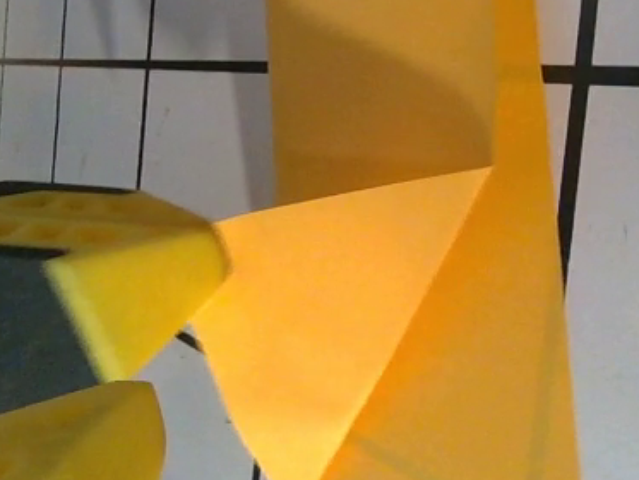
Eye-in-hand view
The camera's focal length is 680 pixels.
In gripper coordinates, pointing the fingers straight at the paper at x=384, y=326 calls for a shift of 0.3in left and 1.5in down.
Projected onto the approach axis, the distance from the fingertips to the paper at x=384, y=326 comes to 2.5in.
